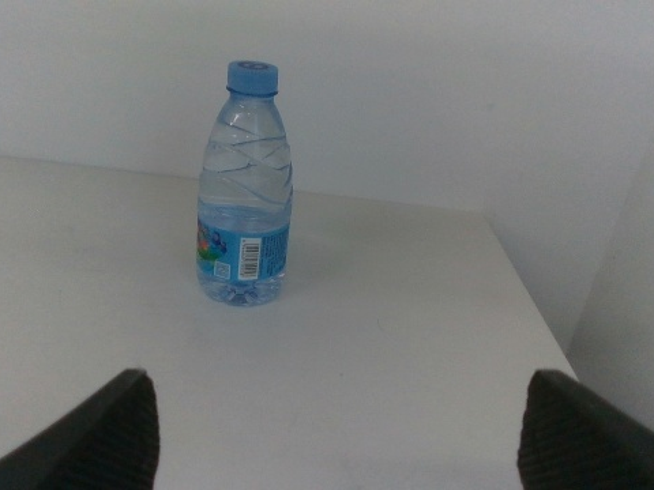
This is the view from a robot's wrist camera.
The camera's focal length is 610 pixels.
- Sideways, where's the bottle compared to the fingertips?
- Left: 50 mm.
